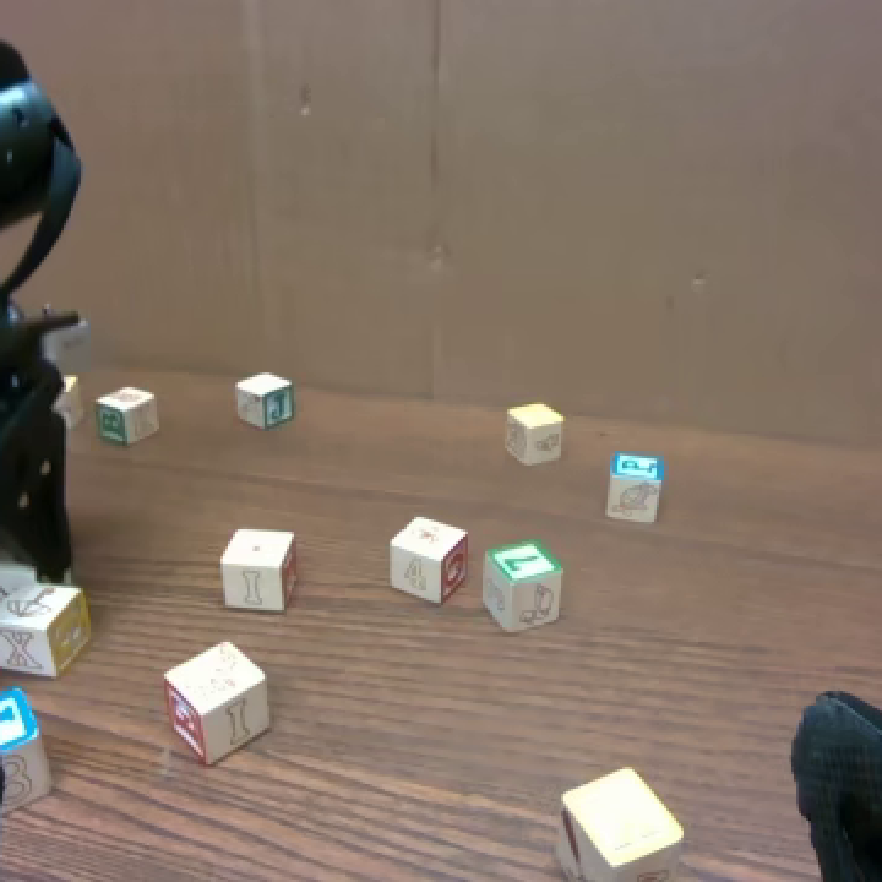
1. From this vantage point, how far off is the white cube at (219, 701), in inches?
Roughly 12.1 inches.
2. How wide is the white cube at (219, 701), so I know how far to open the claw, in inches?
Best guess: 1.6 inches.
